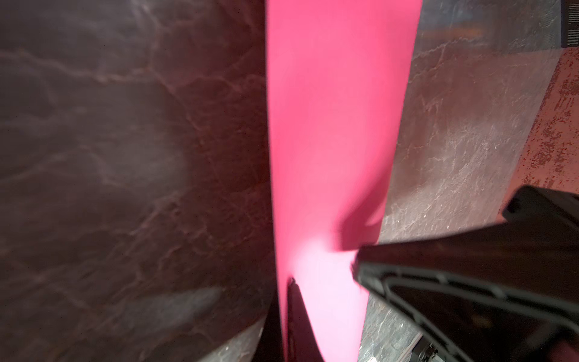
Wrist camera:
Compared with the jaws, is the pink sheet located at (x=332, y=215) on the left or the right?
right
In the direction the gripper is pointing, how far off is the pink sheet in metres? Just the number.
0.019
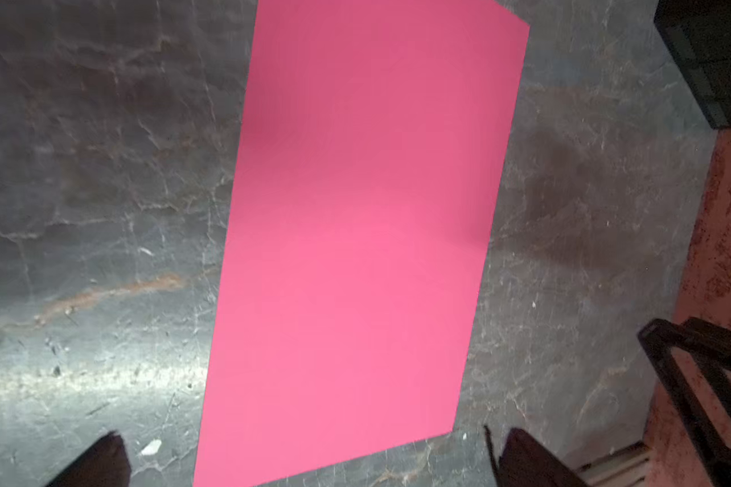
Compared with the jaws, is the pink sheet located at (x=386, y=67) on the left or the right?
right
In the direction the gripper is pointing, how far off is the pink sheet in metres? Just the number.
0.175
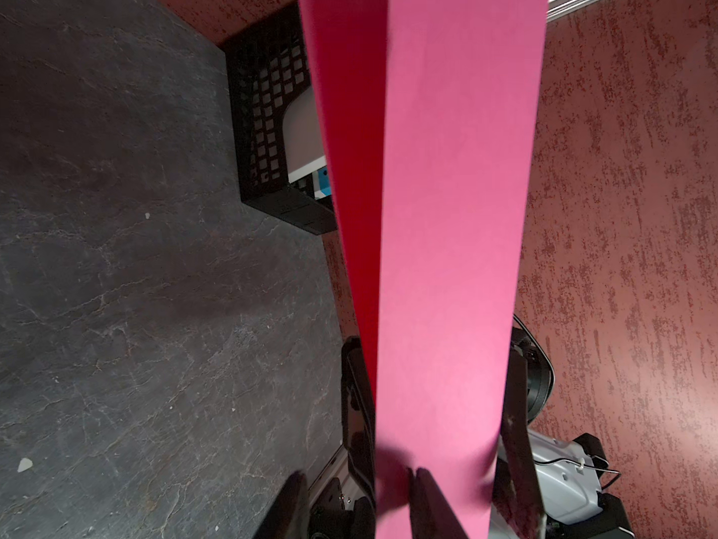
Compared with the jaws, is the pink sheet located at (x=465, y=49) on the left or the right?
right
In the direction the gripper is pointing, how far off is the pink sheet located at (x=465, y=49) in metres? Just the number.
0.006
